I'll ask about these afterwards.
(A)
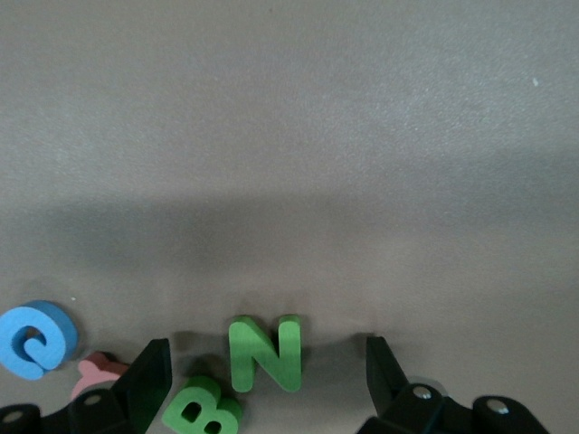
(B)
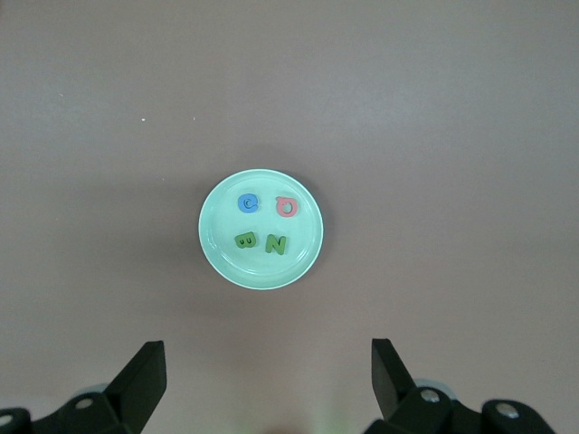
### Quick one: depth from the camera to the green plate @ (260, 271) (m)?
0.586

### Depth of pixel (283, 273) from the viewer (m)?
0.581

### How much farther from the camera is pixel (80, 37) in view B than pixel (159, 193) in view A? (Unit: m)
0.385

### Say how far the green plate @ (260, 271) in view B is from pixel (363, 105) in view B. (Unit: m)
0.312

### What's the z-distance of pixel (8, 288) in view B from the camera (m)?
0.622

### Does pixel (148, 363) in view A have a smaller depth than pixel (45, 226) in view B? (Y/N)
Y

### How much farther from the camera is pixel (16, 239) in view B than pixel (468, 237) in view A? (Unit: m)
0.458

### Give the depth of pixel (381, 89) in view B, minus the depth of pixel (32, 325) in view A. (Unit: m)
0.378

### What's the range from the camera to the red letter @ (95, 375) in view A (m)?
0.150

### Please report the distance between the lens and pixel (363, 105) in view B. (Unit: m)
0.534

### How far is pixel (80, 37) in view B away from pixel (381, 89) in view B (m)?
0.465

